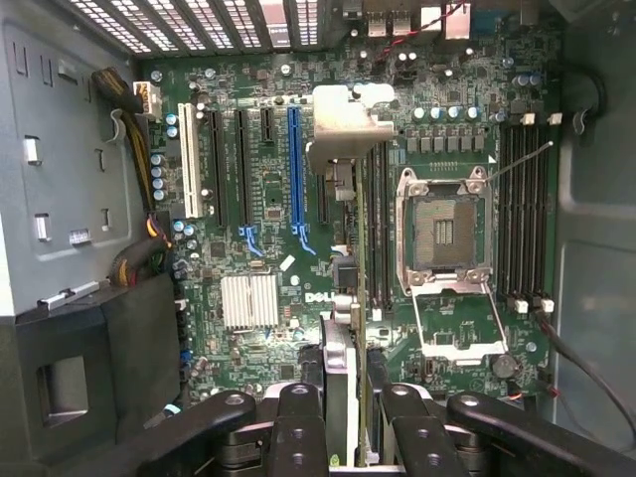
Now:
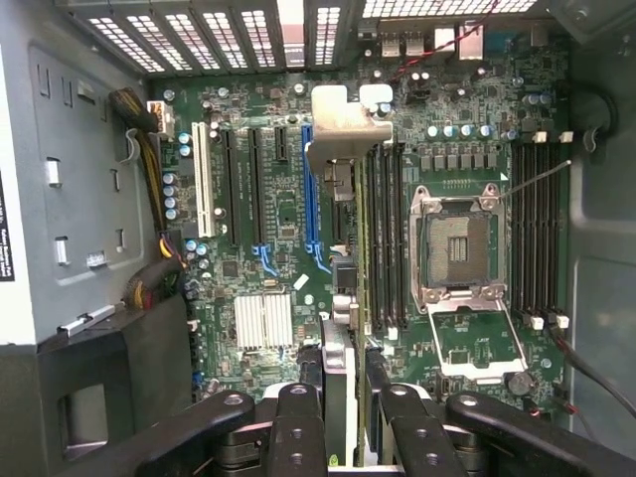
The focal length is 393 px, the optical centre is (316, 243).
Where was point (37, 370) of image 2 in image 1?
[16, 340]
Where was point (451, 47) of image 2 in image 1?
[437, 26]
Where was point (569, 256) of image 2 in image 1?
[557, 240]
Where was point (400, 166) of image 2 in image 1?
[387, 148]
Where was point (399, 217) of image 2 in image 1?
[385, 199]
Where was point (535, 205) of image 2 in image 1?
[522, 188]
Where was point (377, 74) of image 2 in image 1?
[363, 54]
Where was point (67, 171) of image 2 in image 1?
[47, 149]
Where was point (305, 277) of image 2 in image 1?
[291, 258]
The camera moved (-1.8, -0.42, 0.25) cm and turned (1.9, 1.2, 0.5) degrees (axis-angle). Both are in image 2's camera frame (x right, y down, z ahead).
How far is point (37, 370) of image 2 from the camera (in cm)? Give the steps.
Same point in image 1: (16, 340)
Lens distortion: small
With the camera's turn undone = (16, 340) rotated by (-1.9, -1.2, -0.5) degrees = (1, 358)
Parallax in x = 1 − 37 = -36 px
Pixels from centre = 1 − 316 = -315 px
Depth = (focal length × move right − pixels from centre × move ahead) / parallax = (393 × (-1.8) − (-315) × 0.25) / (-36) = (-707.4 − (-78.75)) / (-36) = -628.65 / (-36) = 17.5 cm
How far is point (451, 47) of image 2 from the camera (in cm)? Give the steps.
Same point in image 1: (437, 26)
Lens distortion: small
With the camera's turn undone = (437, 26) rotated by (-1.9, -1.2, -0.5) degrees = (424, 43)
Parallax in x = 424 − 451 = -27 px
Pixels from centre = 424 − 316 = 108 px
Depth = (focal length × move right − pixels from centre × move ahead) / parallax = (393 × (-1.8) − 108 × 0.25) / (-27) = (-707.4 − 27) / (-27) = -734.4 / (-27) = 27.2 cm
